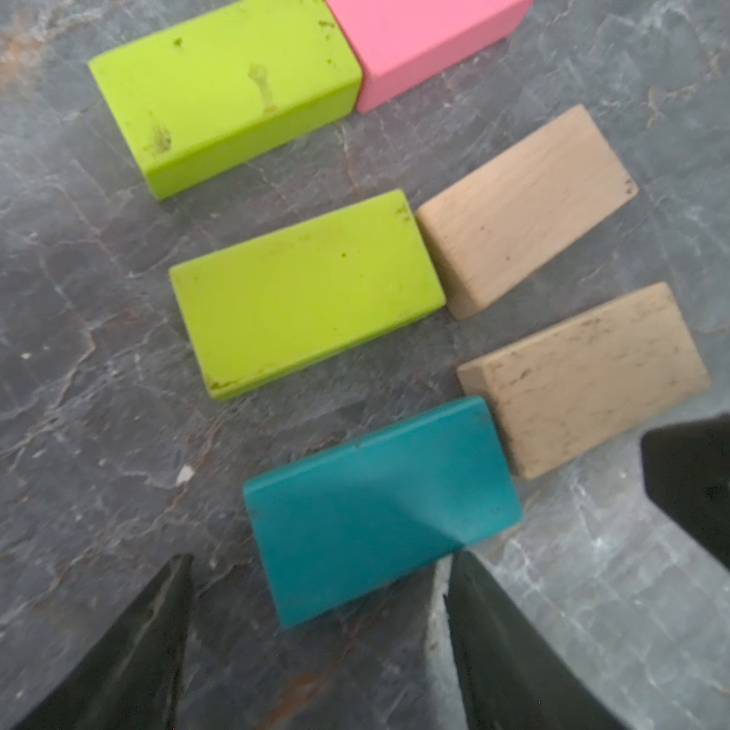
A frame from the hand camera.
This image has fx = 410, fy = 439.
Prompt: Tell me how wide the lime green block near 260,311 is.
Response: 0.030 meters

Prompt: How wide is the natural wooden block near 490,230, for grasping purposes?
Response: 0.029 meters

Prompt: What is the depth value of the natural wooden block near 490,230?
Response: 0.105 meters

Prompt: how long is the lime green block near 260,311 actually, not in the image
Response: 0.060 meters

